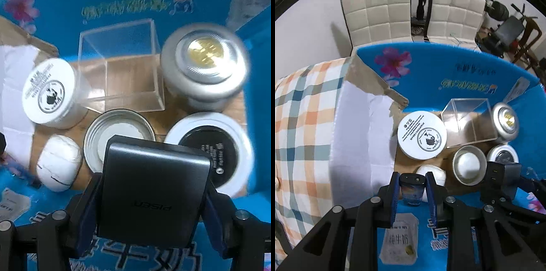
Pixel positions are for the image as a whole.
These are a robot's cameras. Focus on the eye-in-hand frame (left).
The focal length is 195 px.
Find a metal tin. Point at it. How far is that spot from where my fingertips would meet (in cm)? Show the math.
Where the fingertips would meet: pixel (151, 179), depth: about 12.9 cm
Metal tin: pixel (116, 129), depth: about 16.9 cm
Ahead = object depth - fingertip depth = 16.9 - 12.9 = 4.0 cm
Right of the fingertips: about -3.0 cm
Down from the fingertips: about -3.3 cm
Total distance = sqrt(ahead^2 + right^2 + down^2) = sqrt(4.0^2 + (-3.0)^2 + (-3.3)^2) = 6.0 cm
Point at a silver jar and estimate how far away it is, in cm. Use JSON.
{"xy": [203, 63], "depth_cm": 12.7}
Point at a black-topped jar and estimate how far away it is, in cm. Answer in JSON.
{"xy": [210, 145], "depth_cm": 14.6}
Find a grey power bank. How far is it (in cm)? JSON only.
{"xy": [151, 190], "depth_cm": 9.1}
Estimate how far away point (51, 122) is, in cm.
16.5
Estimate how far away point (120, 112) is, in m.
0.169
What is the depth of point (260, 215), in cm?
12.7
